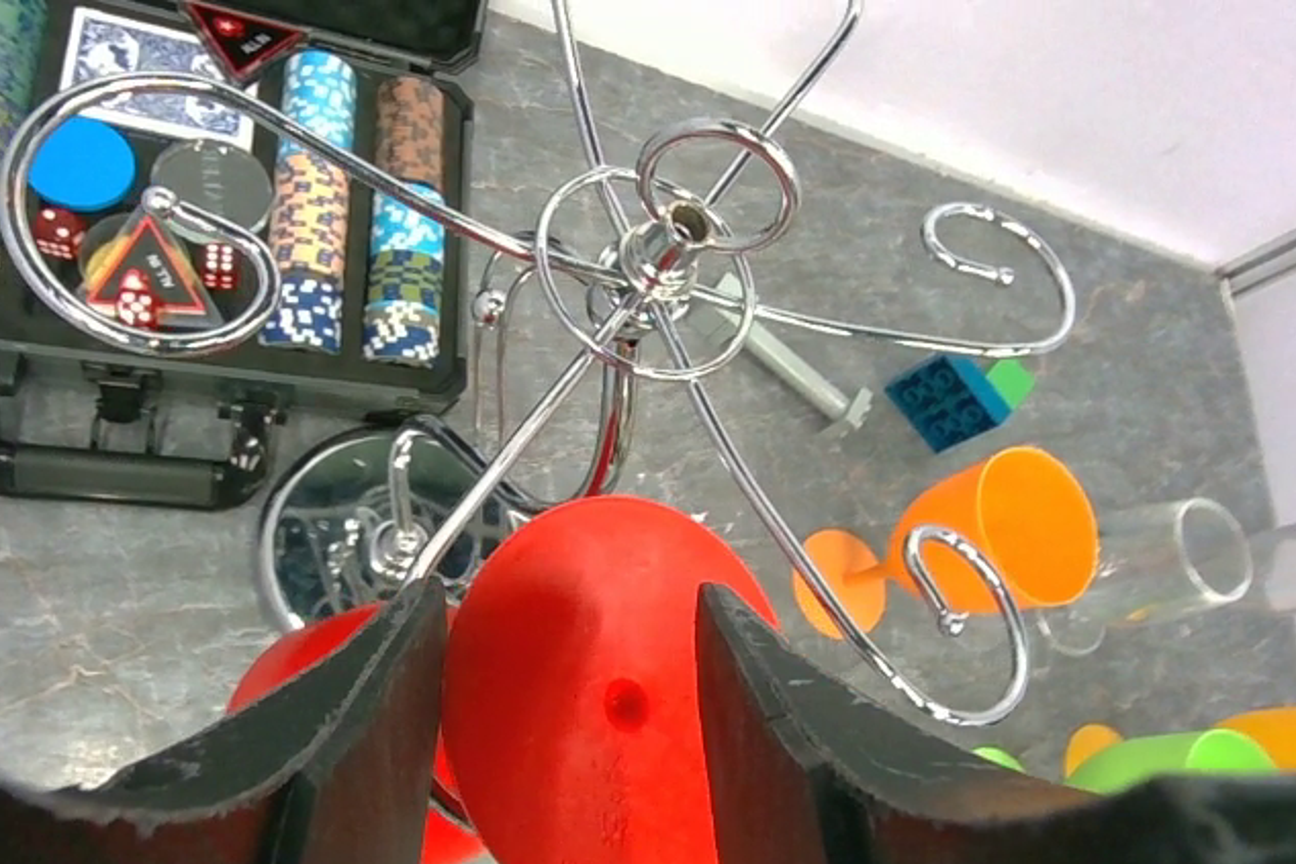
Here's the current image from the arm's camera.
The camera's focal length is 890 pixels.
**The orange foot disc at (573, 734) is the goal; which way does the blue block at (941, 393) move relative to the camera: farther or closer?**
closer

**Can you tell me if the blue block at (941, 393) is right or left of the orange foot disc in this shot?**
right

**Would a finger opening of 5.8 in be too small for the blue block at (941, 393)? Return a boolean.**
false

**With respect to the picture, does the blue block at (941, 393) head down or up to reach the orange foot disc?**
down

